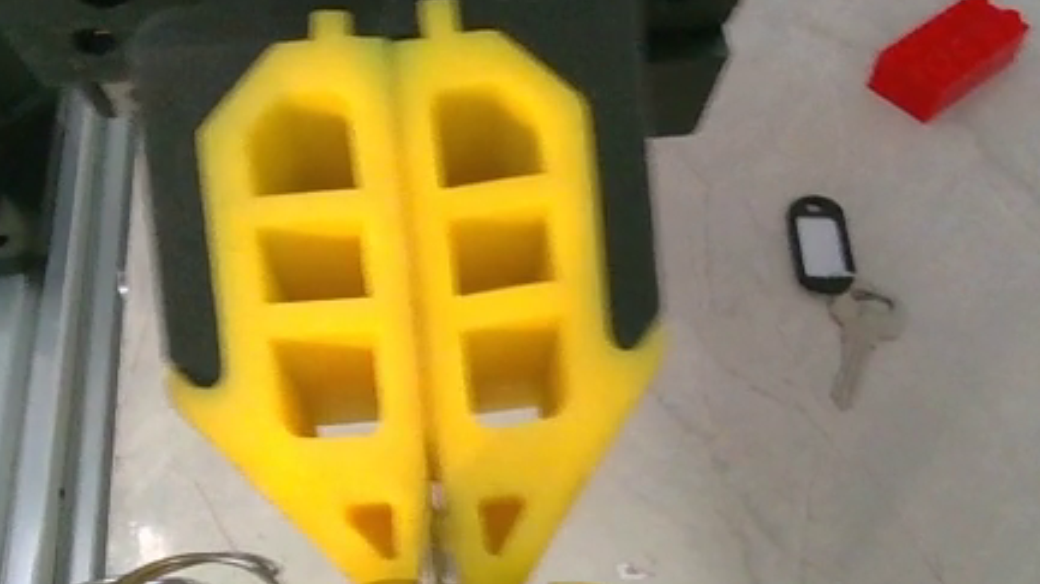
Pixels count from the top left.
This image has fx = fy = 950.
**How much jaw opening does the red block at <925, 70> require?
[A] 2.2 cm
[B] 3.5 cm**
[B]

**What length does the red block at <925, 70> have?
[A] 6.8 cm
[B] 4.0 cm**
[A]

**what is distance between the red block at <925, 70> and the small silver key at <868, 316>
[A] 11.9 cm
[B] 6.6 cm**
[A]

